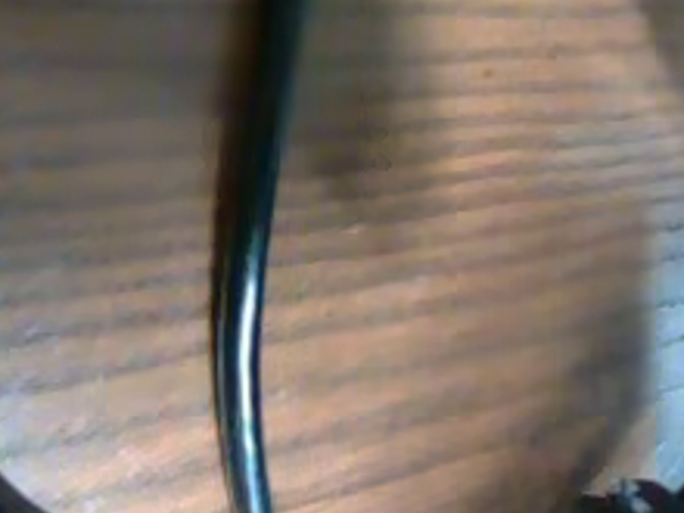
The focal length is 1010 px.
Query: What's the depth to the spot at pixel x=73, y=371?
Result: 10.1 centimeters.
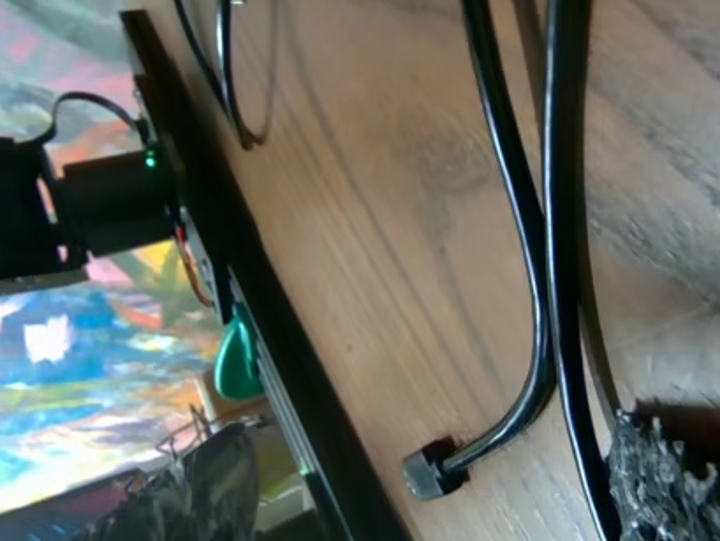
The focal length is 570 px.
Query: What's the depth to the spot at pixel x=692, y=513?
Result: 7.0 centimeters.
